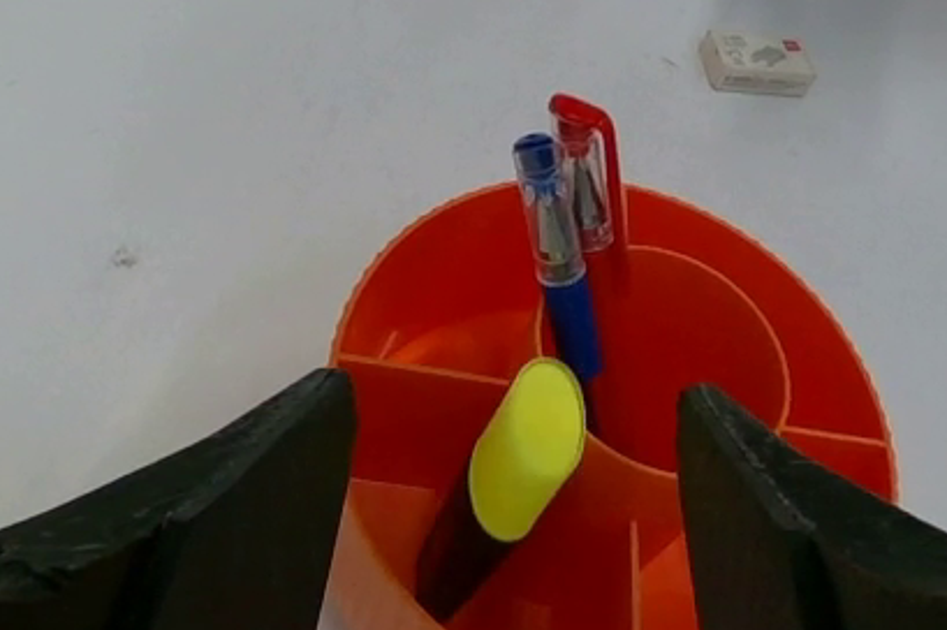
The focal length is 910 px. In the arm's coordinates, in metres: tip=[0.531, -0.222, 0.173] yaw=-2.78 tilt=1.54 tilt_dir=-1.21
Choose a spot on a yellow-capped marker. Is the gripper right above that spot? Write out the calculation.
Yellow-capped marker: at (529, 450)
Spot straight below the gripper: (440, 570)
Offset right in the image ≈ 0.009 m
Offset up in the image ≈ 0.007 m
Image right, in the arm's axes = (cos(yaw), sin(yaw)) = (cos(-2.78), sin(-2.78)) = (-0.935, -0.354)
Image up, in the arm's axes = (-sin(yaw), cos(yaw)) = (0.354, -0.935)
Move = offset right · image right + offset up · image up = 0.009 · (-0.935, -0.354) + 0.007 · (0.354, -0.935) = (-0.006, -0.010) m
Goal = tip + move = (0.531, -0.222) + (-0.006, -0.010) = (0.525, -0.232) m
Distance to move = √((-0.006)² + (-0.010)²) = 0.012 m
Lined up (within 0.02 m)? 0.012 < 0.02, so yes
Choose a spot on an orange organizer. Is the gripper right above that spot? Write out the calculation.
Orange organizer: at (600, 612)
Spot straight below the gripper: (440, 570)
Offset right in the image ≈ 0.039 m
Offset up in the image ≈ -0.004 m
Image right, in the arm's axes = (cos(yaw), sin(yaw)) = (cos(-2.78), sin(-2.78)) = (-0.935, -0.354)
Image up, in the arm's axes = (-sin(yaw), cos(yaw)) = (0.354, -0.935)
Move = offset right · image right + offset up · image up = 0.039 · (-0.935, -0.354) + (-0.004) · (0.354, -0.935) = (-0.038, -0.010) m
Goal = tip + move = (0.531, -0.222) + (-0.038, -0.010) = (0.493, -0.232) m
Distance to move = √((-0.038)² + (-0.010)²) = 0.039 m
Lined up (within 0.02 m)? 0.039 ≥ 0.02, so no
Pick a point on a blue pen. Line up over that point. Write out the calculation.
Blue pen: at (538, 156)
Spot straight below the gripper: (440, 570)
Offset right in the image ≈ 0.003 m
Offset up in the image ≈ 0.054 m
Image right, in the arm's axes = (cos(yaw), sin(yaw)) = (cos(-2.78), sin(-2.78)) = (-0.935, -0.354)
Image up, in the arm's axes = (-sin(yaw), cos(yaw)) = (0.354, -0.935)
Move = offset right · image right + offset up · image up = 0.003 · (-0.935, -0.354) + 0.054 · (0.354, -0.935) = (0.016, -0.052) m
Goal = tip + move = (0.531, -0.222) + (0.016, -0.052) = (0.547, -0.274) m
Distance to move = √(0.016² + (-0.052)²) = 0.054 m
Already lined up (within 0.02 m)? 0.054 ≥ 0.02, so no
